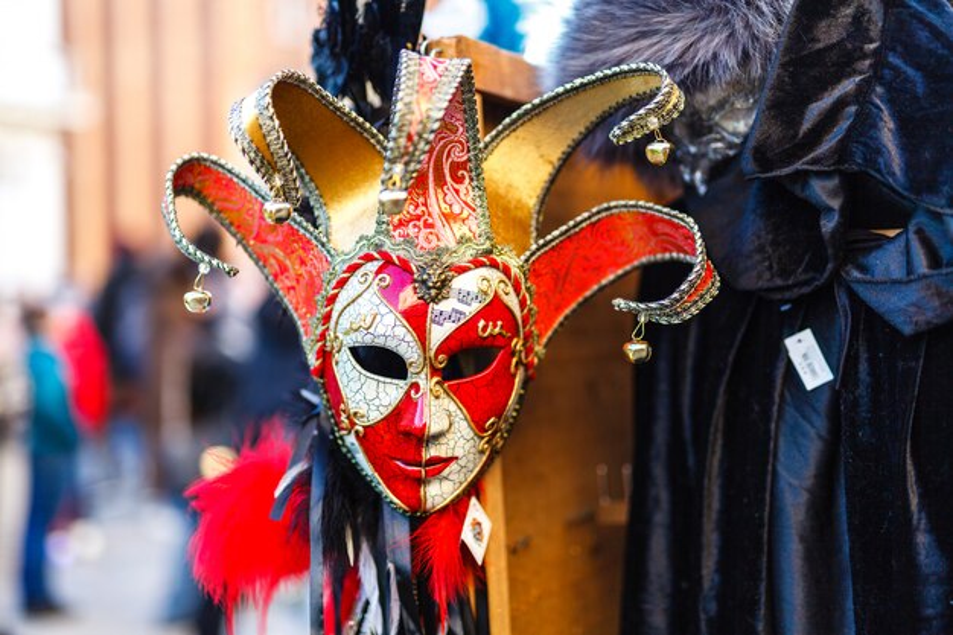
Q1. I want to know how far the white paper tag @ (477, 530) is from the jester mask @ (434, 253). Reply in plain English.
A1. The jester mask @ (434, 253) lies at a distance from the white paper tag @ (477, 530) of about 233 mm.

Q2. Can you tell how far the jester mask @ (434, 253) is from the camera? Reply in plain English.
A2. The depth at the jester mask @ (434, 253) is 1019 mm.

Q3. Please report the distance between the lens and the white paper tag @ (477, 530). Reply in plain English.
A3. The depth at the white paper tag @ (477, 530) is 1095 mm.

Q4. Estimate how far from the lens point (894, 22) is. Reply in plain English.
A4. The depth at point (894, 22) is 1058 mm.

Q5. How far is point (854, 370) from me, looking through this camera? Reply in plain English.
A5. Measured from the camera, point (854, 370) is 1077 mm away.

